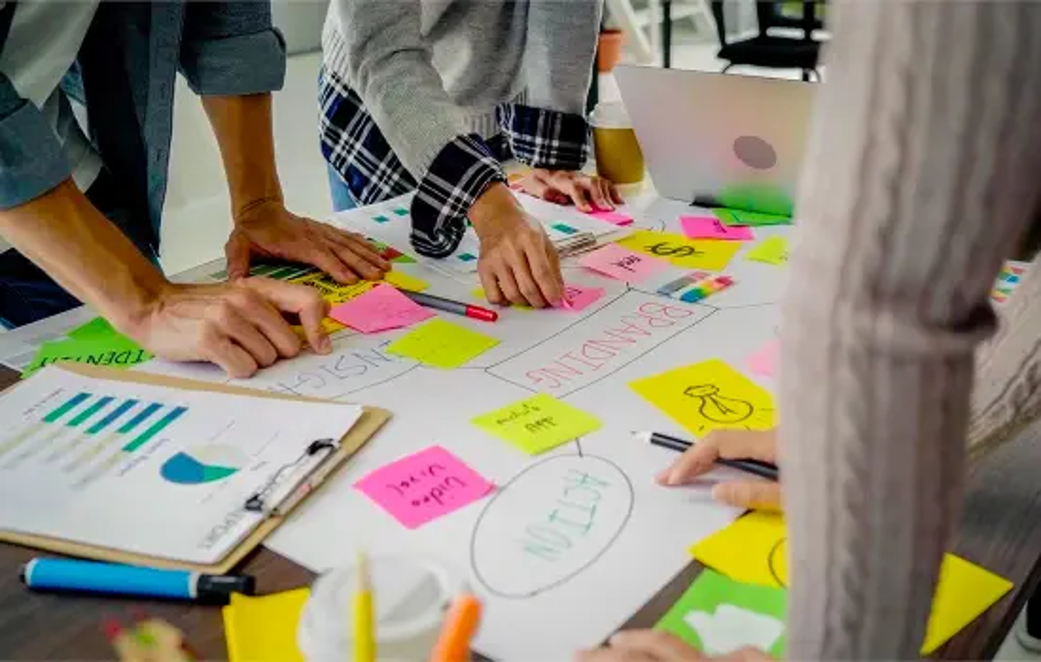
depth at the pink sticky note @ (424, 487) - 1015 mm
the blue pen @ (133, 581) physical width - 17 mm
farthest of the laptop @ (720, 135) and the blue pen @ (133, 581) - the laptop
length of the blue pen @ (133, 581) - 140 mm
